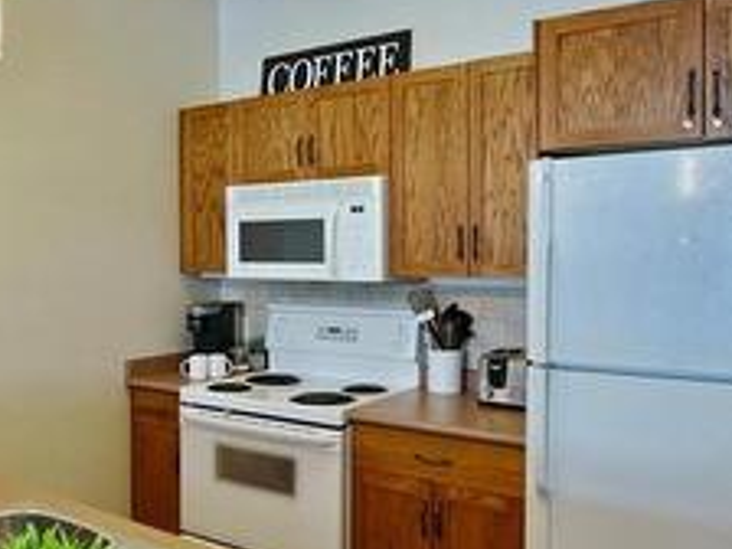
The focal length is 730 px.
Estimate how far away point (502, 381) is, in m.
2.379
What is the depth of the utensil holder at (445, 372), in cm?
261.6
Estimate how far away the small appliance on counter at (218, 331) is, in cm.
310.7
